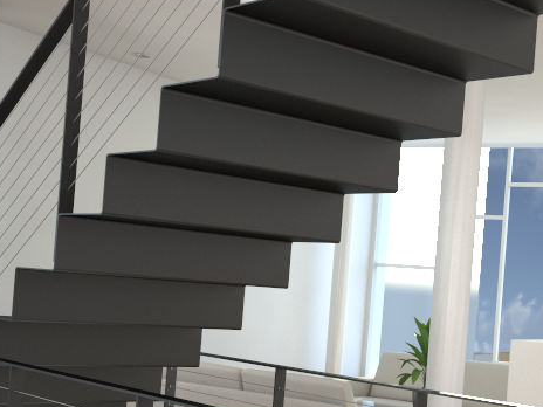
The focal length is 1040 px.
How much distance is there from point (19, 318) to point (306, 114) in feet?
3.68

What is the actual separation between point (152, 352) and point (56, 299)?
63 centimetres

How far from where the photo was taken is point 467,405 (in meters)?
7.29

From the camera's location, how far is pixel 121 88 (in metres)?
7.02

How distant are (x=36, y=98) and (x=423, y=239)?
447cm

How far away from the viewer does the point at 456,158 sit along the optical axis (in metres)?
4.01

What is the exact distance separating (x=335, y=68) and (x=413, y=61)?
271 mm

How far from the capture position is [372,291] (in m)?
9.91

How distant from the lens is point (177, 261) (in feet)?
11.0

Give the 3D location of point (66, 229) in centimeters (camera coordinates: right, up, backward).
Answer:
(-61, -8, -310)

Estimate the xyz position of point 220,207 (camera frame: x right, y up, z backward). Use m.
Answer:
(-0.15, -0.01, -3.16)

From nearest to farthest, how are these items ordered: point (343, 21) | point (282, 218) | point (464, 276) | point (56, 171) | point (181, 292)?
point (343, 21)
point (282, 218)
point (181, 292)
point (464, 276)
point (56, 171)

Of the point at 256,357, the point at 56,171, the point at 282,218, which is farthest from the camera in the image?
the point at 256,357

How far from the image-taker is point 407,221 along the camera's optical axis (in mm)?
9820

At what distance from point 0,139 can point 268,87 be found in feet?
12.7

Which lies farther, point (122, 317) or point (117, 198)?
point (122, 317)

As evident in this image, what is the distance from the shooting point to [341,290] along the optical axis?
8.94 m

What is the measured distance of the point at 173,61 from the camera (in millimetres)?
6836

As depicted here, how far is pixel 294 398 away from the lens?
5107mm

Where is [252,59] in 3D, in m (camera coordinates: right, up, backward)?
(-0.05, 0.36, -2.61)

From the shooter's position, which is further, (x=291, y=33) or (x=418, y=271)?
(x=418, y=271)

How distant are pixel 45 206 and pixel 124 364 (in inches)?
113

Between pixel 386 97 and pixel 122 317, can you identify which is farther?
pixel 122 317
